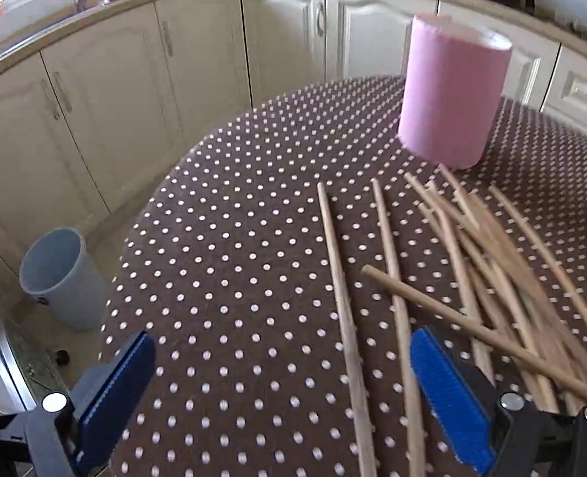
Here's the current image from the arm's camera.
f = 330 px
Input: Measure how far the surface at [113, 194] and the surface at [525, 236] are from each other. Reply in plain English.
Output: Estimated: 125.5 cm.
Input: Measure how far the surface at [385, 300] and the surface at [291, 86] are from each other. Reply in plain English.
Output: Estimated: 139.6 cm.
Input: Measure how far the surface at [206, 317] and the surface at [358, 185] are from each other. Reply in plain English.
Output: Estimated: 14.1 cm.
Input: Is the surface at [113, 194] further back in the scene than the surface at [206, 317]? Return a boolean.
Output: True
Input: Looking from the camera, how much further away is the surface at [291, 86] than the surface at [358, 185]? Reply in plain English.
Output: by 113.9 cm
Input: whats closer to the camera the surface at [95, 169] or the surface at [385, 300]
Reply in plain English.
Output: The surface at [385, 300] is nearer.
